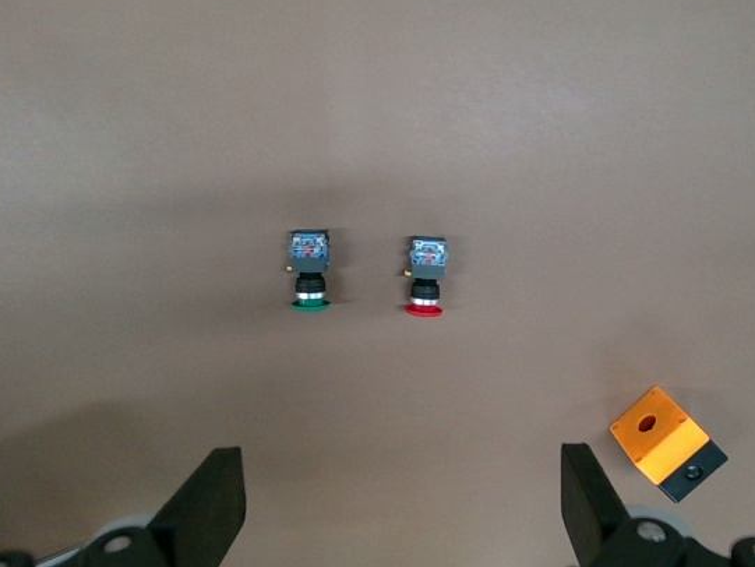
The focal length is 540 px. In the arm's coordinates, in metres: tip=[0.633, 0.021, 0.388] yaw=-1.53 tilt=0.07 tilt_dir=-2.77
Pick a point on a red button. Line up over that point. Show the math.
Red button: at (426, 274)
Where the gripper would land: (414, 249)
Offset right in the image ≈ 0.011 m
Offset up in the image ≈ -0.024 m
Image right, in the arm's axes = (cos(yaw), sin(yaw)) = (cos(-1.53), sin(-1.53)) = (0.041, -0.999)
Image up, in the arm's axes = (-sin(yaw), cos(yaw)) = (0.999, 0.041)
Move = offset right × image right + offset up × image up = 0.011 × (0.041, -0.999) + (-0.024) × (0.999, 0.041) = (-0.024, -0.012) m
New position = tip + move = (0.633, 0.021) + (-0.024, -0.012) = (0.609, 0.009) m
Distance to move = √((-0.024)² + (-0.012)²) = 0.027 m
Lined up already (within 0.02 m)? 0.027 ≥ 0.02, so no
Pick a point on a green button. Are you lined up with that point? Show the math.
Green button: at (310, 271)
Where the gripper would land: (414, 249)
Offset right in the image ≈ -0.101 m
Offset up in the image ≈ -0.019 m
Image right, in the arm's axes = (cos(yaw), sin(yaw)) = (cos(-1.53), sin(-1.53)) = (0.041, -0.999)
Image up, in the arm's axes = (-sin(yaw), cos(yaw)) = (0.999, 0.041)
Move = offset right × image right + offset up × image up = -0.101 × (0.041, -0.999) + (-0.019) × (0.999, 0.041) = (-0.023, 0.100) m
New position = tip + move = (0.633, 0.021) + (-0.023, 0.100) = (0.610, 0.121) m
Distance to move = √((-0.023)² + 0.100²) = 0.103 m
Lined up (within 0.02 m)? 0.103 ≥ 0.02, so no
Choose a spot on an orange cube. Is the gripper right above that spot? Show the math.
Orange cube: at (664, 439)
Where the gripper would land: (414, 249)
Offset right in the image ≈ 0.243 m
Offset up in the image ≈ -0.186 m
Image right, in the arm's axes = (cos(yaw), sin(yaw)) = (cos(-1.53), sin(-1.53)) = (0.041, -0.999)
Image up, in the arm's axes = (-sin(yaw), cos(yaw)) = (0.999, 0.041)
Move = offset right × image right + offset up × image up = 0.243 × (0.041, -0.999) + (-0.186) × (0.999, 0.041) = (-0.176, -0.250) m
New position = tip + move = (0.633, 0.021) + (-0.176, -0.250) = (0.457, -0.229) m
Distance to move = √((-0.176)² + (-0.250)²) = 0.306 m
Lined up (within 0.02 m)? 0.306 ≥ 0.02, so no
